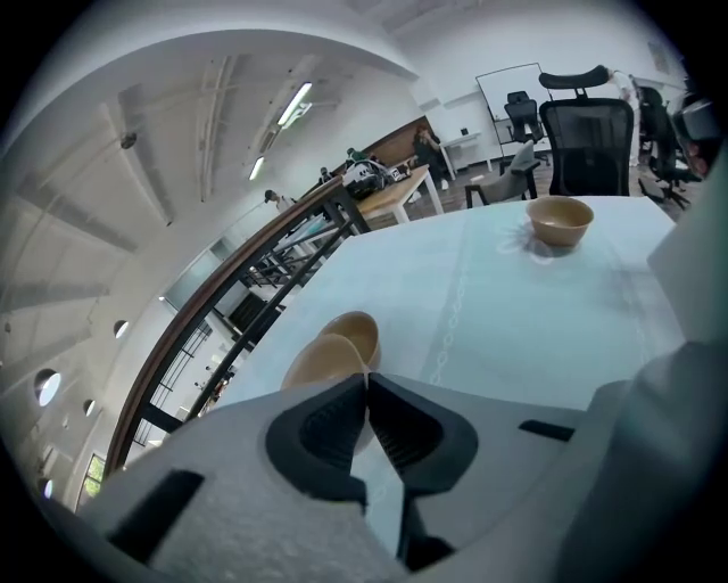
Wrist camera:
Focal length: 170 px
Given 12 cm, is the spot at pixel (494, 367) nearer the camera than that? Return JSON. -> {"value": false}
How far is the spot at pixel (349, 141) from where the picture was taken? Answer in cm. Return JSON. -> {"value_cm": 363.3}
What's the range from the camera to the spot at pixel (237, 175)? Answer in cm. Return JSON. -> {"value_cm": 403.4}
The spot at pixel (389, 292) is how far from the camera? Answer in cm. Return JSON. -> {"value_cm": 33.3}
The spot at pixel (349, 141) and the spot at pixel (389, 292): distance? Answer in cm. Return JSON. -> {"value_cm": 510.7}
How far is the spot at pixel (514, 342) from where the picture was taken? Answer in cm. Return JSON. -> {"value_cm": 15.5}
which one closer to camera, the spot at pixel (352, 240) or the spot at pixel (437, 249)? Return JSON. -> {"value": "spot at pixel (437, 249)"}
